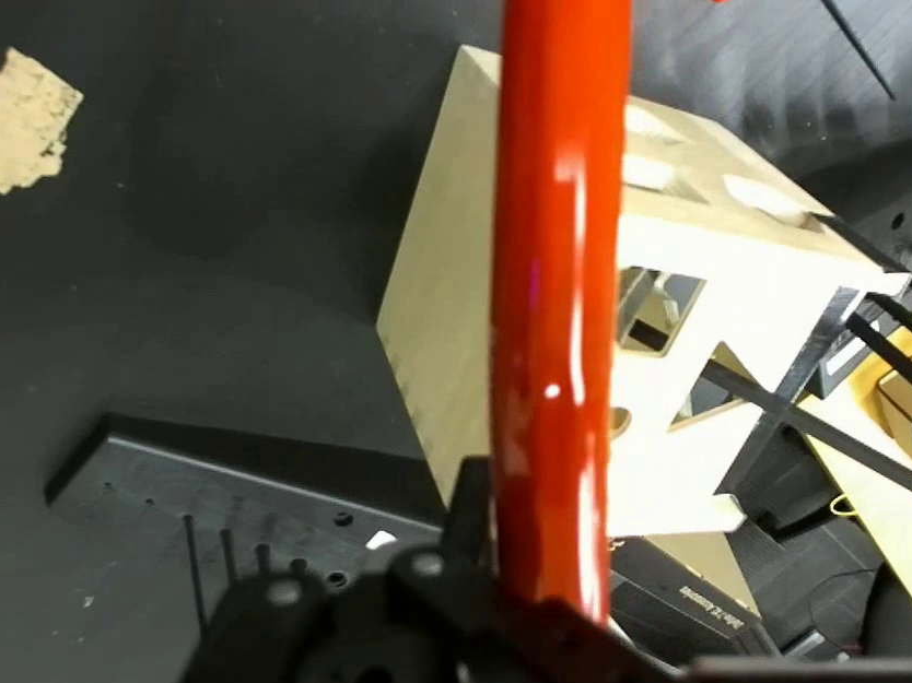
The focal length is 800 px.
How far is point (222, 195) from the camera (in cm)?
32.4
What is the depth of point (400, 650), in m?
0.113
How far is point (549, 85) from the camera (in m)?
0.102
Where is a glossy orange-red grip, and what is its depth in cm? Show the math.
Position in the image: (559, 306)
Edges: (491, 308), (614, 312)
Size in pixels = √((614 - 491)² + (312 - 308)²) = 123 px
True size ≈ 1.7 cm
Distance = focal length · true size / size in pixels = 800 · 1.7 / 123 = 11.1 cm
